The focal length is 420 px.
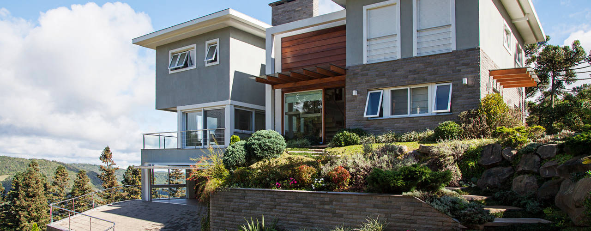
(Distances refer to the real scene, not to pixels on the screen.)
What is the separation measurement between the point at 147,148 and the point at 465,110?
44.6 ft

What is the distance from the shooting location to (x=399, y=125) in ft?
46.5

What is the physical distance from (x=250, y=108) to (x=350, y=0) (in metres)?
6.92

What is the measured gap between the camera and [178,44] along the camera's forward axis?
2005 cm

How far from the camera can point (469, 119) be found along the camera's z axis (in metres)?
13.0

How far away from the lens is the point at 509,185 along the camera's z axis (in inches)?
377

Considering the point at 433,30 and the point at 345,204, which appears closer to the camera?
the point at 345,204

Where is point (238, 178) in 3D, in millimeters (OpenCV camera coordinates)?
(-1636, 1793, 12062)

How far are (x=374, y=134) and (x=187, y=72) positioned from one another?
9.58 metres

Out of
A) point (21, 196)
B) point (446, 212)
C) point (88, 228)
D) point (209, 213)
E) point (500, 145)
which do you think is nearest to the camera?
point (446, 212)

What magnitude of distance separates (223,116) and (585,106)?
1538 centimetres

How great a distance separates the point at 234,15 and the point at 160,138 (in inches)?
250

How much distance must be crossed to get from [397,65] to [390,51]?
2.06 feet

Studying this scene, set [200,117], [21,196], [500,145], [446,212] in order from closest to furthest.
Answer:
[446,212] < [500,145] < [200,117] < [21,196]

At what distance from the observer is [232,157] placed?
13242 millimetres

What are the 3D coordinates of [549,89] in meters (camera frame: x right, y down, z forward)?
(13.31, -1.37, 22.20)

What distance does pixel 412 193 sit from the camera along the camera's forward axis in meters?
8.54

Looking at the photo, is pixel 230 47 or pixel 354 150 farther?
pixel 230 47

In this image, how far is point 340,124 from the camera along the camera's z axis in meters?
16.9

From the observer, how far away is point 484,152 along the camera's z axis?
414 inches

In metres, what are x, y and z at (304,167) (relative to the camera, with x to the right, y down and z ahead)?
(0.23, 1.34, 10.91)

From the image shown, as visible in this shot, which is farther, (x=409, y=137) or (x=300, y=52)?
(x=300, y=52)
